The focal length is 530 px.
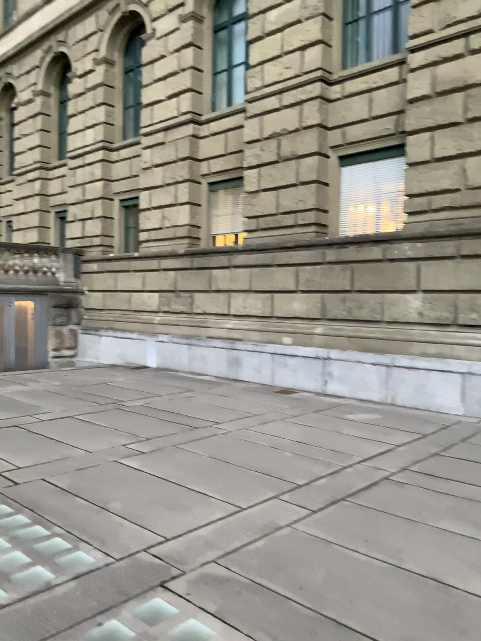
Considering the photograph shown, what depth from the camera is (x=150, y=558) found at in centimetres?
320

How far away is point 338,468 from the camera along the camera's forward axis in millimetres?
4922

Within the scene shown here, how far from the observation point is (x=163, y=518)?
149 inches

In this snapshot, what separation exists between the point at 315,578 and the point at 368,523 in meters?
0.92

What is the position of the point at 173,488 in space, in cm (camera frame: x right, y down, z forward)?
(-55, 143, 436)

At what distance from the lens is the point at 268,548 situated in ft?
11.1

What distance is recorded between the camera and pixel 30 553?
320cm

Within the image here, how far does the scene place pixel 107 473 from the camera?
464cm

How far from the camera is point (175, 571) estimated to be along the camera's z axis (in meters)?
3.05

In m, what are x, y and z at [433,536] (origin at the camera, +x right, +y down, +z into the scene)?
(1.31, 1.50, 3.60)

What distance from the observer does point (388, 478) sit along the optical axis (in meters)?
4.69

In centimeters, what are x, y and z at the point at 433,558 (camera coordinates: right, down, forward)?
(119, 151, 327)

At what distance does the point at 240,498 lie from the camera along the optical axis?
4207 mm

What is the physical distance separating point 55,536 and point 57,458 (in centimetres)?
163
